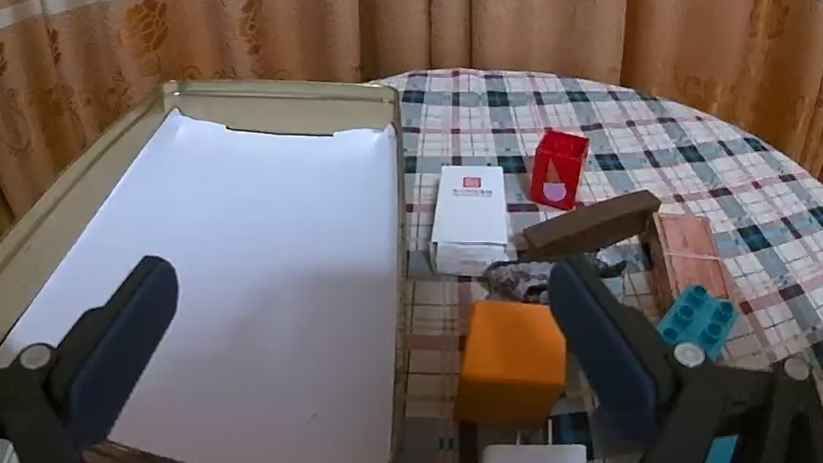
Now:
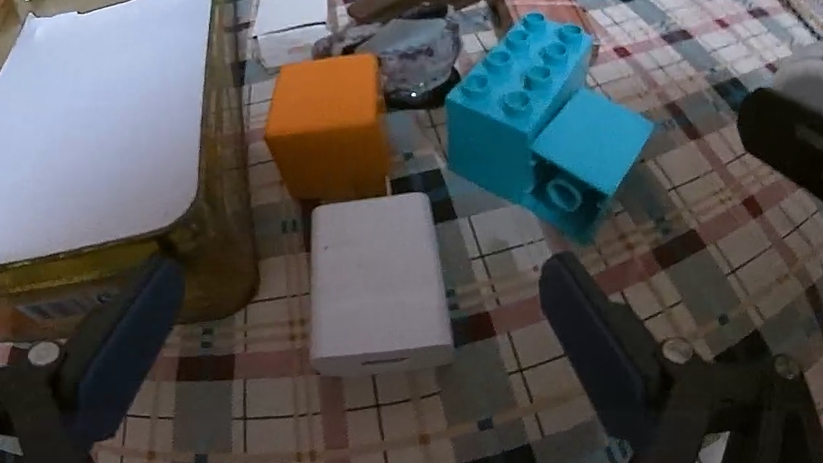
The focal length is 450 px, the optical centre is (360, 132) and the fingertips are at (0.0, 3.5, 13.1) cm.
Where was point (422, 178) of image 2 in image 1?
[571, 419]
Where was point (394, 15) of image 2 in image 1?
[565, 248]
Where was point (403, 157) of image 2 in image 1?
[558, 397]
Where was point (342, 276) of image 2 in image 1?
out of view
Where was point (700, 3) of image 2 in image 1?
[814, 254]
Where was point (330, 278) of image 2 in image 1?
out of view
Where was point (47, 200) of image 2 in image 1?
[184, 342]
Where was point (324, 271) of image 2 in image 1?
out of view
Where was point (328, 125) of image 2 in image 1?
[519, 379]
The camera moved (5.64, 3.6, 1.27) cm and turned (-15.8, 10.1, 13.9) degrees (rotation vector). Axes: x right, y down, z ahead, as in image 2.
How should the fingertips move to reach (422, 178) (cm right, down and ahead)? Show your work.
Match in image 1: (571, 419)
Lens distortion: too large to triangulate
Depth: about 17.3 cm
Right of the camera = (x - centre x) * depth / focal length = (422 - 360) * 17.3 / 450 = 2.4 cm
Down from the camera = (y - centre y) * depth / focal length = (178 - 132) * 17.3 / 450 = 1.8 cm
From the fingertips = (right, down, depth) - fingertips = (2.4, 1.8, 17.3) - (0.0, 3.5, 13.1) = (2.4, -1.7, 4.2) cm
Is that point where the fingertips would close? no
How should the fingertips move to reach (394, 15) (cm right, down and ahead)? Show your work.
Match in image 1: (565, 248)
Lens distortion: too large to triangulate
Depth: about 20.4 cm
Right of the camera = (x - centre x) * depth / focal length = (394 - 360) * 20.4 / 450 = 1.5 cm
Down from the camera = (y - centre y) * depth / focal length = (15 - 132) * 20.4 / 450 = -5.3 cm
From the fingertips = (right, down, depth) - fingertips = (1.5, -5.3, 20.4) - (0.0, 3.5, 13.1) = (1.5, -8.8, 7.3) cm
Is that point where the fingertips would close? no
